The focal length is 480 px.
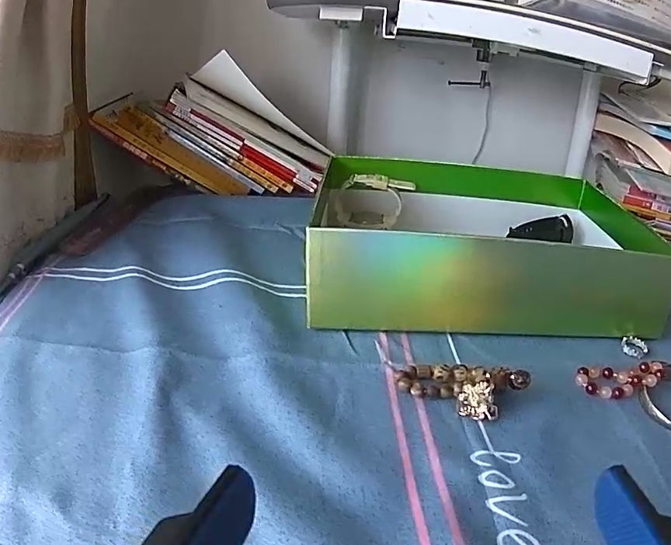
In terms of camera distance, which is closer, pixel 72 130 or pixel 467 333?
pixel 467 333

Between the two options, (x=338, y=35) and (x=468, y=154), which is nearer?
(x=338, y=35)

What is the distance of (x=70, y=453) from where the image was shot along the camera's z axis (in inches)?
8.55

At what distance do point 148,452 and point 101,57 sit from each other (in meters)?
0.499

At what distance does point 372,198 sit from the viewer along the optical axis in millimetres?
462

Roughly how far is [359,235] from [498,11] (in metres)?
0.244

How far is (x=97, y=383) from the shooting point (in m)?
0.269

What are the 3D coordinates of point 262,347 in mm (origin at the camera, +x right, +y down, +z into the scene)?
(-47, 46, 299)

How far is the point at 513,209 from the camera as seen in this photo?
46.9 cm

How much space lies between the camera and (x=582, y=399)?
254 millimetres

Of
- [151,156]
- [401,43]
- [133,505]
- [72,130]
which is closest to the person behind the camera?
[133,505]

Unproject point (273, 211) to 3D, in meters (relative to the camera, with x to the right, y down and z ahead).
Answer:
(-0.068, -0.067, 0.516)

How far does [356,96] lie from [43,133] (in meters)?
0.428

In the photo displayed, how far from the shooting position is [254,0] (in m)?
0.594

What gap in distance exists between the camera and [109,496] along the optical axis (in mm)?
194

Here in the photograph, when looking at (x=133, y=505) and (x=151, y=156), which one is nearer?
(x=133, y=505)

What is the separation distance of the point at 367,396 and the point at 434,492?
0.075 meters

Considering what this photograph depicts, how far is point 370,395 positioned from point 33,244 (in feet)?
1.261

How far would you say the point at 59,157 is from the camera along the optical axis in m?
0.419

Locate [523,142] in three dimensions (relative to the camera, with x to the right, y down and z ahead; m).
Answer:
(0.277, -0.207, 0.674)

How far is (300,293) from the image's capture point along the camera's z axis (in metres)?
0.368

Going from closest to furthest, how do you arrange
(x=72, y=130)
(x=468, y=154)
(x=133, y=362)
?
(x=133, y=362) → (x=72, y=130) → (x=468, y=154)

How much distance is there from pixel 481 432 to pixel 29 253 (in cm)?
44.2
